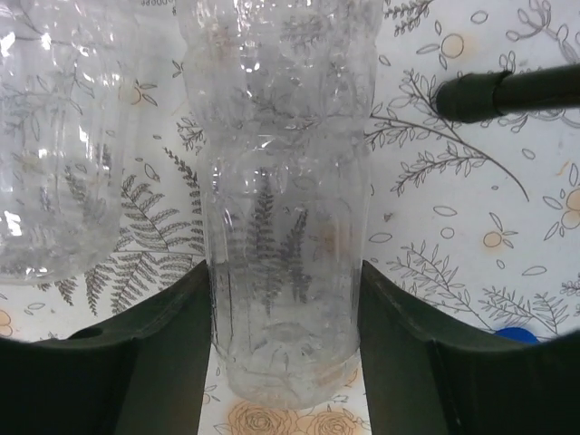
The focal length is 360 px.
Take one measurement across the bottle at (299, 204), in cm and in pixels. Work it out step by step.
Physical size ≈ 7.5 cm
Opposite edges: (202, 204), (368, 204)
Size in the image = 368 − 202 = 166 px
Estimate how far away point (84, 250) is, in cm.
17.2
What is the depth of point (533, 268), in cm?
17.5
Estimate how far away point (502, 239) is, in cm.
17.0
